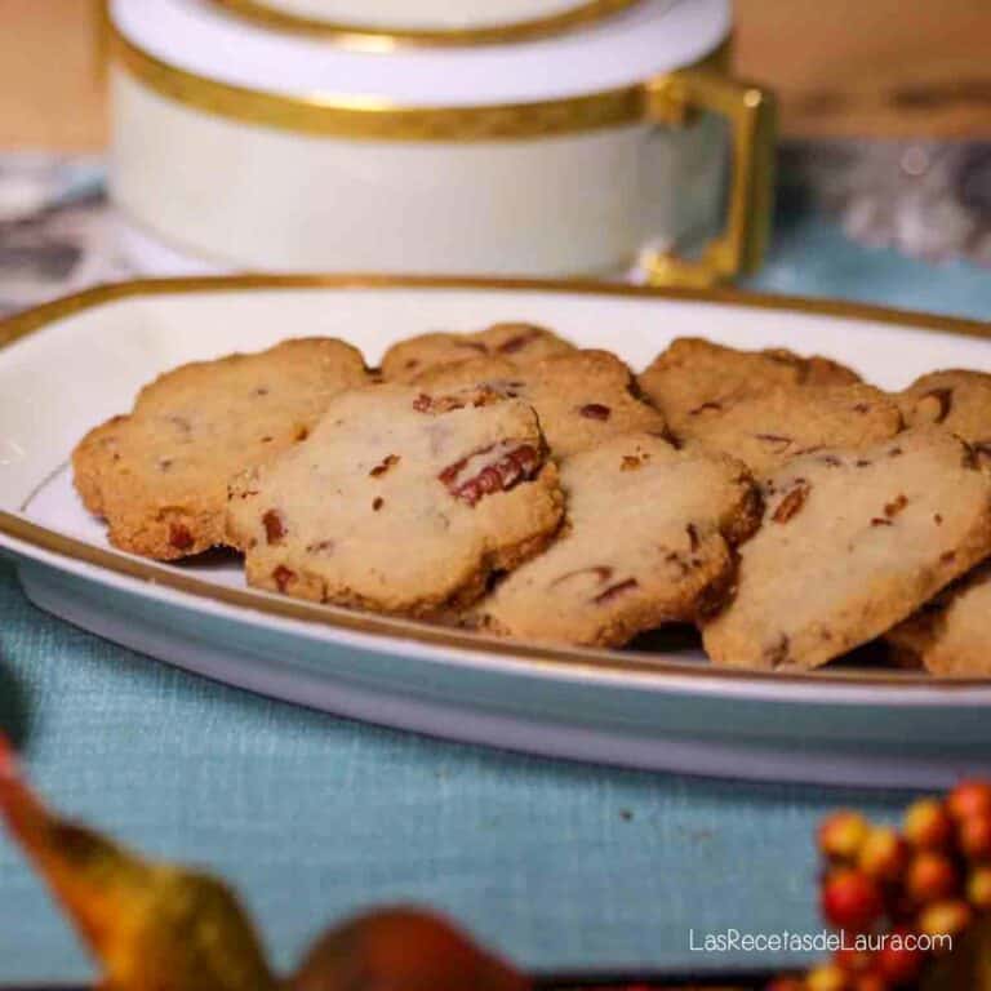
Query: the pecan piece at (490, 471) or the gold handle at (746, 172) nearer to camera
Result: pecan piece
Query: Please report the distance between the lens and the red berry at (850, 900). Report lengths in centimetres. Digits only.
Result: 44.2
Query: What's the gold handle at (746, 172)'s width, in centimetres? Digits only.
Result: 3.3
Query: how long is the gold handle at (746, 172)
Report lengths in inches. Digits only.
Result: 2.1
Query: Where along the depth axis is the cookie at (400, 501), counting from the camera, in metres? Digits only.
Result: 0.534
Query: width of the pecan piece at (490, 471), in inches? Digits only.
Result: 0.3
